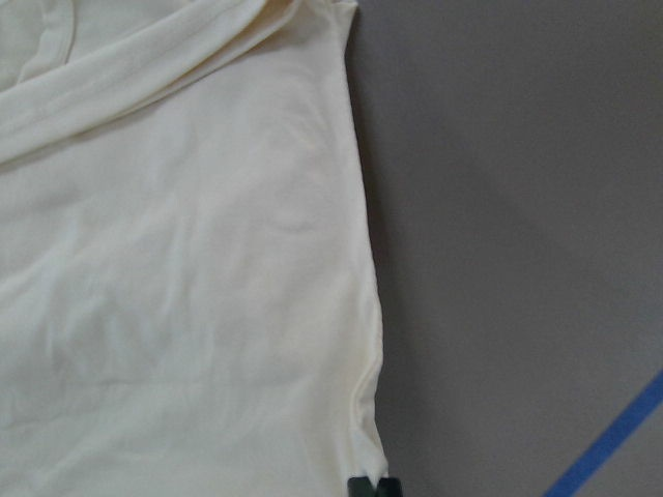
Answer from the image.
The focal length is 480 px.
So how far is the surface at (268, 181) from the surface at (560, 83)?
~14.7 centimetres
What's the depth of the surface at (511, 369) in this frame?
~23.2 centimetres
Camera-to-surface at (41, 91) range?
~25.5 centimetres
